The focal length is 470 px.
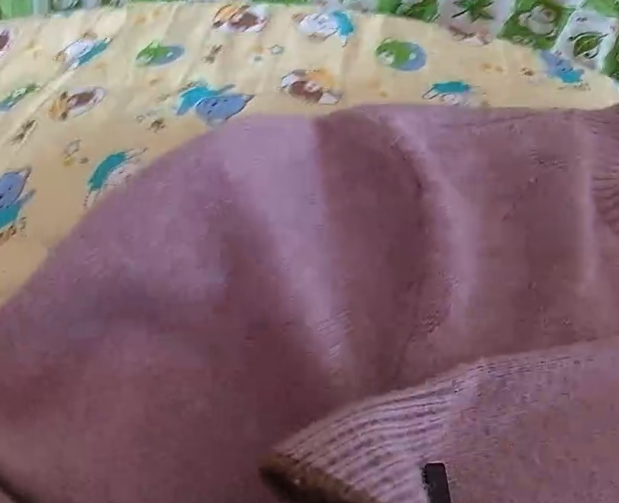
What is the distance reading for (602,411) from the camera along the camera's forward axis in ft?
0.41

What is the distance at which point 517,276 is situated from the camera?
0.15m

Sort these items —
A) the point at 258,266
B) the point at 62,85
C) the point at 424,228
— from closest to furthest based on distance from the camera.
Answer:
the point at 258,266
the point at 424,228
the point at 62,85

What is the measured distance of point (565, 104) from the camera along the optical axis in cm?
23.2

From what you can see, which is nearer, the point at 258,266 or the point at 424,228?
the point at 258,266

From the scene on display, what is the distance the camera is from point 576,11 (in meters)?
0.24

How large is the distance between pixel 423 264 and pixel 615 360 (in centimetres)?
7.6

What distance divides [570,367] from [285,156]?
0.12 m

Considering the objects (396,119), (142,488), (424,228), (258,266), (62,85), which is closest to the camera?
(142,488)

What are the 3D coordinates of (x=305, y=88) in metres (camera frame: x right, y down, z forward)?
(-0.005, -0.082, 0.227)

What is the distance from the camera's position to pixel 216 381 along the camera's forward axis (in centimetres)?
12.4

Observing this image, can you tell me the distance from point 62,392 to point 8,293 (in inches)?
2.99

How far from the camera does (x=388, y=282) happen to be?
147 mm

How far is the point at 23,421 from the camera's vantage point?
11.1 cm

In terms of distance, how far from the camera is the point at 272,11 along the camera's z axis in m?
0.26

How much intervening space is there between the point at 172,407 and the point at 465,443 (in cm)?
8.2

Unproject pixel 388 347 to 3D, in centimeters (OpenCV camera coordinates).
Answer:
(2.4, 2.9, 13.8)

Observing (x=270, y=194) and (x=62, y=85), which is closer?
(x=270, y=194)

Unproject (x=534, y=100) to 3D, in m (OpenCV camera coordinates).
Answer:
(0.117, -0.089, 0.230)

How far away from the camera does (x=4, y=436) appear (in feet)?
0.35

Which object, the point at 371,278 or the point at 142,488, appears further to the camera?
the point at 371,278

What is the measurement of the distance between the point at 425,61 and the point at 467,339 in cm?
16.8

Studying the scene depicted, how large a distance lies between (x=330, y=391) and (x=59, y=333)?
8.1 centimetres
